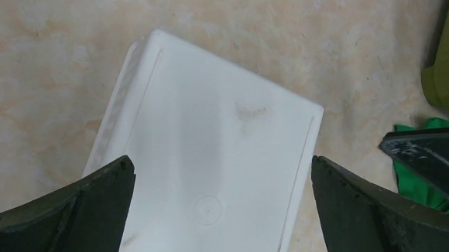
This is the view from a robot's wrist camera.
Verify: TCP axis passes within 5.1 cm of the white basket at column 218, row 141.
1) Yes 2) No
-> 2) No
How far must I translate sideways so my jaws align with the green cloth at column 413, row 187?
1) 29.8 cm to the right 2) 29.8 cm to the left
-> 1) 29.8 cm to the right
how much further does the gripper need to advance to be level with the white basket
1) 16.3 cm 2) 7.9 cm 3) 3.9 cm 4) 33.4 cm
-> 2) 7.9 cm
How far back from the lens is the green cloth at column 413, row 187?
1) 46.9 cm 2) 101.3 cm
-> 1) 46.9 cm
